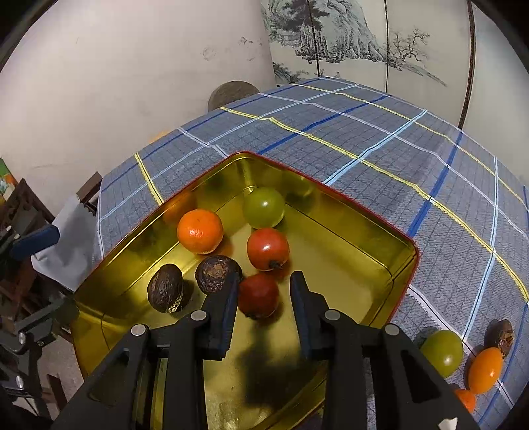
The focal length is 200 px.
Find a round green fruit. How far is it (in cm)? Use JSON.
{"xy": [264, 207], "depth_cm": 16.2}
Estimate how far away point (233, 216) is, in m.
0.20
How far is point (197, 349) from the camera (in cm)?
6.2
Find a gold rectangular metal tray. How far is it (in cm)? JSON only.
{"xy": [380, 238], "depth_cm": 12.3}
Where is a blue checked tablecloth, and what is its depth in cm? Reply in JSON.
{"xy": [364, 139], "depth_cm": 24.9}
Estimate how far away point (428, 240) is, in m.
0.14
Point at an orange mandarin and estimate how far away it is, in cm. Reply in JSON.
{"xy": [200, 232], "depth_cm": 15.8}
